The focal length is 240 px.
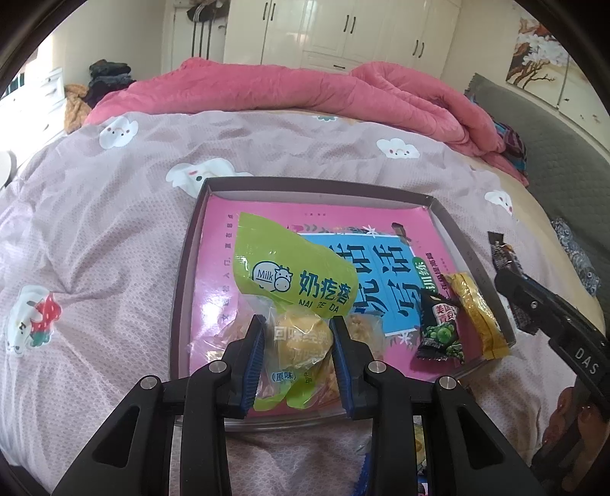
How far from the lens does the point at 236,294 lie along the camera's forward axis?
181 millimetres

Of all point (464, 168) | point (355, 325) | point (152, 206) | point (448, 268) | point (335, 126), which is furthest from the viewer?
point (464, 168)

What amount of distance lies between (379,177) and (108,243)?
35.7 cm

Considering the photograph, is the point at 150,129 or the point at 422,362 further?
the point at 150,129

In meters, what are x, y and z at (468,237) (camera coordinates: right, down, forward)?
(0.238, -0.034, 0.271)

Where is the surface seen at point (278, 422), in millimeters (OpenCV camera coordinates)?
(-13, 90, 110)

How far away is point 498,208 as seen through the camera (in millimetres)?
336

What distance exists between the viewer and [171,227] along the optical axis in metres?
0.201

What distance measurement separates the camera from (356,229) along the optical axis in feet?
0.828

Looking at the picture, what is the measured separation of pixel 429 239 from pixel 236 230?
0.228m

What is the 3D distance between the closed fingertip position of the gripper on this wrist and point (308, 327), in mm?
31

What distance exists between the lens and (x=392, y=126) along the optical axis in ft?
1.995

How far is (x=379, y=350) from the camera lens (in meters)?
0.139

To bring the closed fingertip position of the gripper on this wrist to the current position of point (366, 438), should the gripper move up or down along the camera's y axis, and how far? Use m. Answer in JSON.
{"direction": "down", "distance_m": 0.087}

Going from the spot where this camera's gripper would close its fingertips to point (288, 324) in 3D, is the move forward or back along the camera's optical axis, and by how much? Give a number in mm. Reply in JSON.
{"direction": "back", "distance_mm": 30}

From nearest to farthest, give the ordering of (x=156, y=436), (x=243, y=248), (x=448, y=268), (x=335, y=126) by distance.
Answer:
(x=156, y=436) < (x=243, y=248) < (x=448, y=268) < (x=335, y=126)

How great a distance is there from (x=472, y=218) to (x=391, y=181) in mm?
145

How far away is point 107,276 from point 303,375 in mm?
196

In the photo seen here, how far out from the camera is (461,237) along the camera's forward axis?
0.246 metres

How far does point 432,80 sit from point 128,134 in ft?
3.327

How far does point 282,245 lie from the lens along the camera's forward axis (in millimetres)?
104

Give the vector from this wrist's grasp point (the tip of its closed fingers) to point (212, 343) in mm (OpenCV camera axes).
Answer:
(-53, 15, 0)

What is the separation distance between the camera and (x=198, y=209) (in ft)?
0.659

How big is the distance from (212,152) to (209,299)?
22.5 cm

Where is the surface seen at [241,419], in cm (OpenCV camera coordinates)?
(-1.9, 5.2, 6.3)

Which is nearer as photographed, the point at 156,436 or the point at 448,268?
the point at 156,436

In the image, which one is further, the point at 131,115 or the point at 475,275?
the point at 131,115
